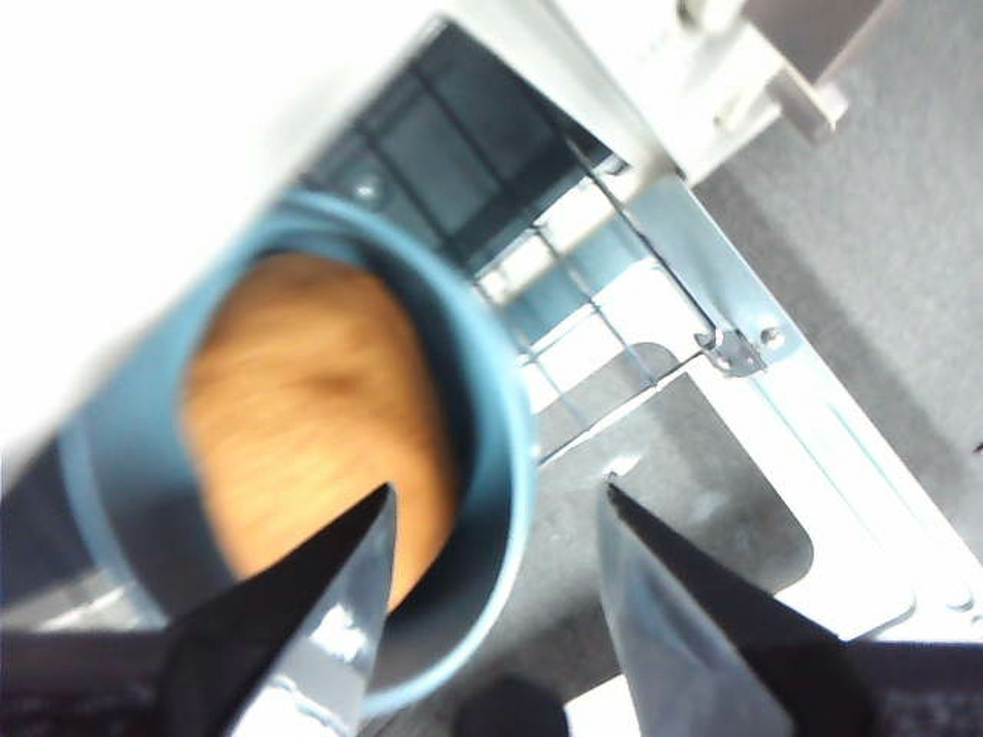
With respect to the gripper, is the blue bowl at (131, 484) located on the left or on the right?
left
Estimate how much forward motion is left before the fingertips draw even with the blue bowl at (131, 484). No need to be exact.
about 4 centimetres
